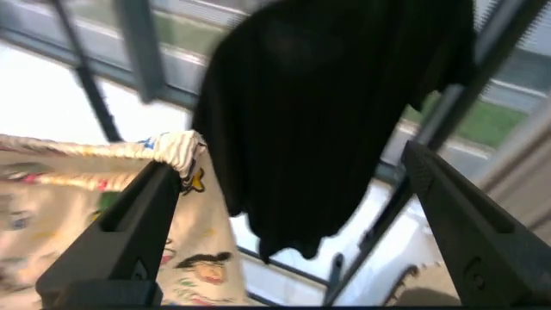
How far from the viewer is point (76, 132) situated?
1.549 meters

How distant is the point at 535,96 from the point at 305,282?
1.037 meters

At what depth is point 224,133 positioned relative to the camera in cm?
44.6

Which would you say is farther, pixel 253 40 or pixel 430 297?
pixel 430 297

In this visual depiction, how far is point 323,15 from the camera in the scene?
1.234ft

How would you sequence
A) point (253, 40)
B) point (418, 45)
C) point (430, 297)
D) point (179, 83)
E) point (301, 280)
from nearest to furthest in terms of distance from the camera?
point (253, 40)
point (418, 45)
point (430, 297)
point (301, 280)
point (179, 83)

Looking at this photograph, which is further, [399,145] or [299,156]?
[399,145]

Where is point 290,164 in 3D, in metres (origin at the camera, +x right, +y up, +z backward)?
(0.034, -0.018, -0.529)

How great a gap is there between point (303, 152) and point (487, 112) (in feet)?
2.944

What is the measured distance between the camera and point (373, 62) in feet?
1.452

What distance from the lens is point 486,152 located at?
1.101 metres

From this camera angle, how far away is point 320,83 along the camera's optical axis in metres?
0.433

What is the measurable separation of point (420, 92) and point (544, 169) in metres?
0.666

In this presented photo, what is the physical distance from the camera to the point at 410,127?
4.127 feet

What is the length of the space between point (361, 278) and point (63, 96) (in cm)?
201.1

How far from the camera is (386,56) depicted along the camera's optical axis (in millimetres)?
448

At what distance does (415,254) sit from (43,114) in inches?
84.30

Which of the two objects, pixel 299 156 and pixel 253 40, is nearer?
pixel 253 40

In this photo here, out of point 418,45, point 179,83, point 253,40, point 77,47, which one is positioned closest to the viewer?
point 253,40

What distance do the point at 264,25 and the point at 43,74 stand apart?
223.0cm

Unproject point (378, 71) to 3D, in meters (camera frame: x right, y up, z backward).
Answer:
(0.175, 0.140, -0.459)

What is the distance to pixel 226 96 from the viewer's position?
41.0 centimetres

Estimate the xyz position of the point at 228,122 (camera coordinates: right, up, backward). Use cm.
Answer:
(-7.0, 5.1, -43.8)
